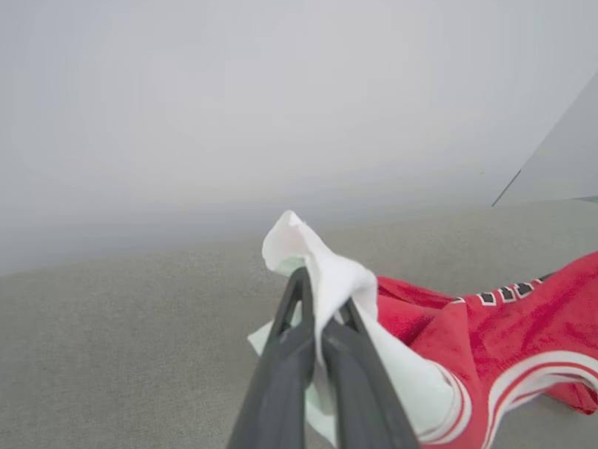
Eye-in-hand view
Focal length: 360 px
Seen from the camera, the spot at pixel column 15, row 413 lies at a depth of 342 mm.
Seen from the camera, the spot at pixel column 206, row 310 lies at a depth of 419 mm.
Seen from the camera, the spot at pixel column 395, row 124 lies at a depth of 535 mm.
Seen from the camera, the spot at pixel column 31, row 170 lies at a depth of 459 mm.
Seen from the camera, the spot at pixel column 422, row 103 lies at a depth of 514 mm.
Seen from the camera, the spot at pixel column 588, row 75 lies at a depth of 542 mm.
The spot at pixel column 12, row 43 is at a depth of 343 mm.
